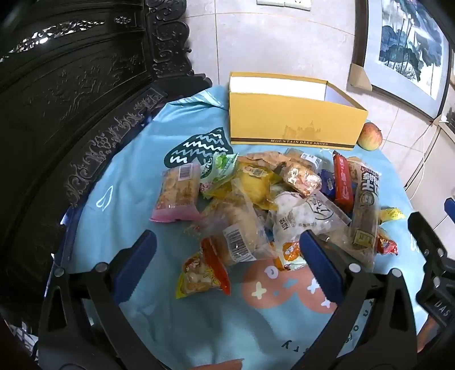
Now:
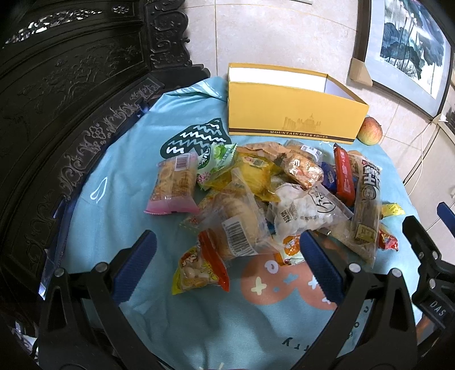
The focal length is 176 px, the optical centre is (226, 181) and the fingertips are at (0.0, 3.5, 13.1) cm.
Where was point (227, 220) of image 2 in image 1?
[227, 228]
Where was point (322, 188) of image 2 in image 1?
[321, 196]
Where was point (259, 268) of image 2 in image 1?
[259, 273]
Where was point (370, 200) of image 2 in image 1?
[368, 206]
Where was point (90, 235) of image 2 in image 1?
[96, 240]
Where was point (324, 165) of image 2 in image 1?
[324, 173]
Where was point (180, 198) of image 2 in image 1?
[183, 206]
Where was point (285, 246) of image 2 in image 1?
[284, 252]
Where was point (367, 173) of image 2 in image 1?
[366, 179]
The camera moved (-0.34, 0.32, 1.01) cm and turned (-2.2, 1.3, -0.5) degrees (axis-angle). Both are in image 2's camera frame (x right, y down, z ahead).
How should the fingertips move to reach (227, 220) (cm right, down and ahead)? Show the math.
Match in image 1: (227, 228)
Lens distortion: small
With the camera's turn undone = (227, 228) rotated by (2.2, -1.3, 0.5) degrees = (223, 221)
Shift in x = 223 − 227 = -4 px, too small to triangulate
Estimated depth ≈ 14.9 cm
Right of the camera = (x − centre x) × depth / focal length = (227 − 226) × 14.9 / 176 = 0.1 cm
Down from the camera = (y − centre y) × depth / focal length = (220 − 181) × 14.9 / 176 = 3.3 cm
Offset = (right, down, depth) − fingertips = (0.1, 3.3, 14.9) − (0.0, 3.5, 13.1) = (0.1, -0.2, 1.8) cm
If I closed now, would that point be between the fingertips? no
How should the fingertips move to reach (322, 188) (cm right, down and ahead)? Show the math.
Match in image 1: (321, 196)
Lens distortion: too large to triangulate
Estimated depth ≈ 20.1 cm
Right of the camera ≈ 12.3 cm
Down from the camera ≈ 0.9 cm
Offset = (right, down, depth) − fingertips = (12.3, 0.9, 20.1) − (0.0, 3.5, 13.1) = (12.3, -2.6, 7.0) cm
If I closed now, would that point be between the fingertips? no
